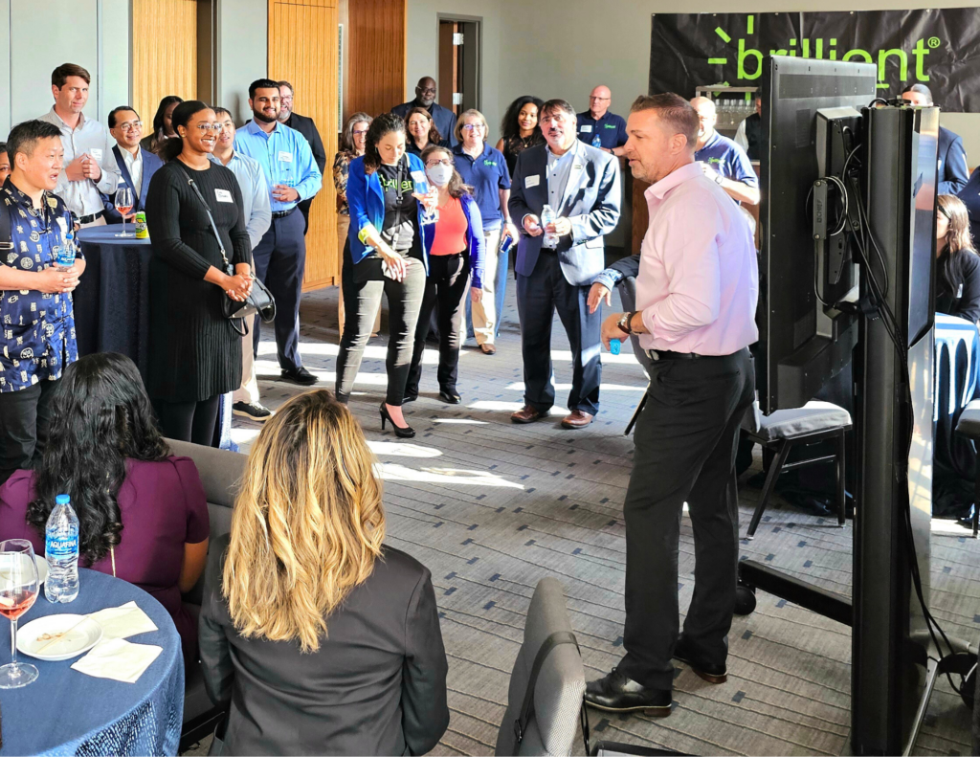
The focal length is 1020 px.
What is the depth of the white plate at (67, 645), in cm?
181.8
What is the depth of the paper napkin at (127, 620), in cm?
188.4
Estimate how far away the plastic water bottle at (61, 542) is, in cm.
196.1
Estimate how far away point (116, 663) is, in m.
1.759
